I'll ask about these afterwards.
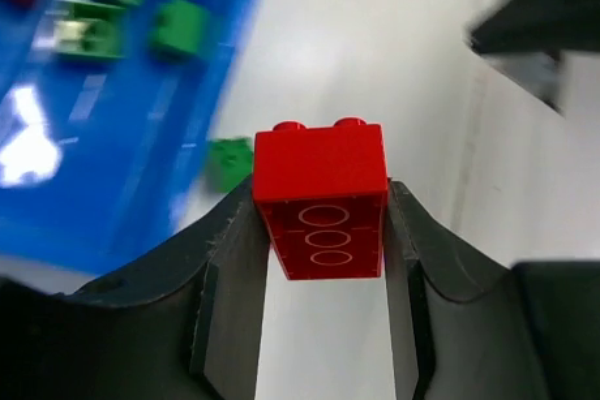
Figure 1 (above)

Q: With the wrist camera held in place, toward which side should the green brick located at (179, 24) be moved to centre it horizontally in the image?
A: Right
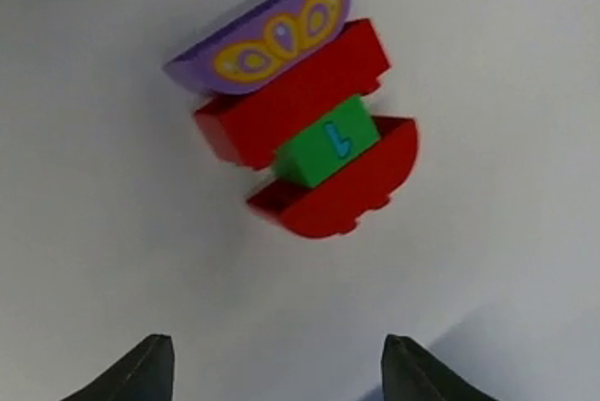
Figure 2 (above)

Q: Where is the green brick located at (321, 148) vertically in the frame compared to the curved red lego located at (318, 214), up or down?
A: Up
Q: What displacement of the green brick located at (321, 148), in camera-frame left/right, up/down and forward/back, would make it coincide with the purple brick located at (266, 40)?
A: Left: 1.8cm / up: 3.2cm / back: 1.7cm
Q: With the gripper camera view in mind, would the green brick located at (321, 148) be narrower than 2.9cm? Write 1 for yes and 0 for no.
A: 1
